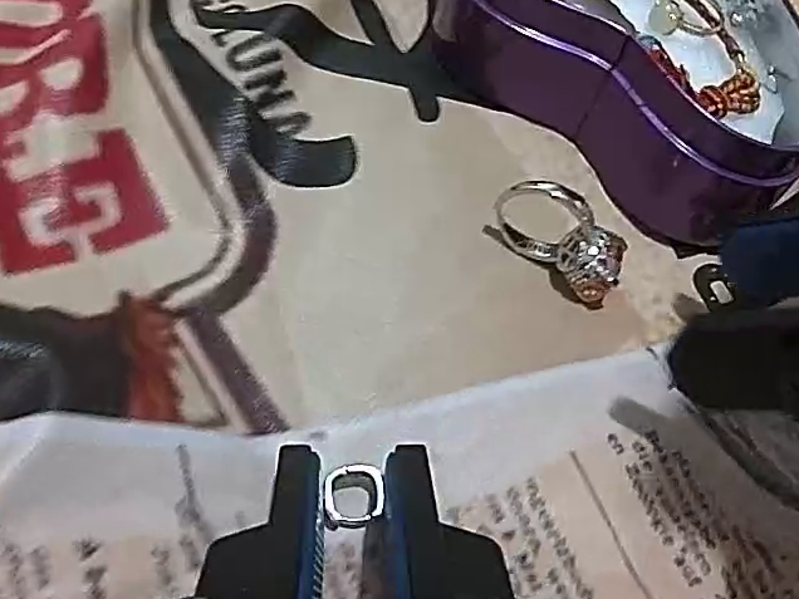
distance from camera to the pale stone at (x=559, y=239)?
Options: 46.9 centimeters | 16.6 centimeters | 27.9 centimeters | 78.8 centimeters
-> 16.6 centimeters
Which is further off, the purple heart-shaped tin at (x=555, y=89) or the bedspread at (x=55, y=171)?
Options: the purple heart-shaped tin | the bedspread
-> the purple heart-shaped tin
